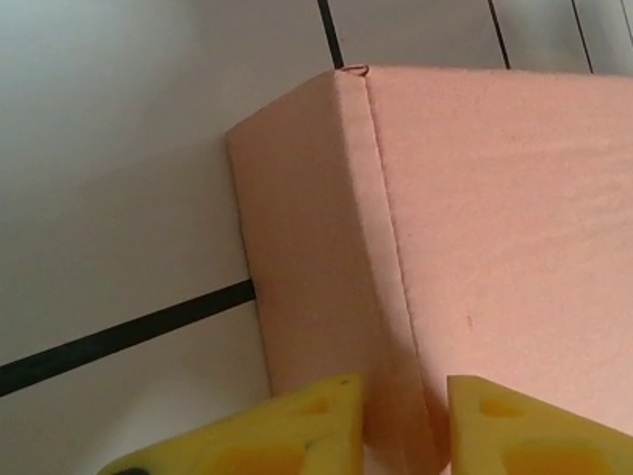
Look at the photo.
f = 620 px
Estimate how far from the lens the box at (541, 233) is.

Maybe 0.118 meters.

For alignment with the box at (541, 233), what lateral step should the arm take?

0.027 meters right, more or less.

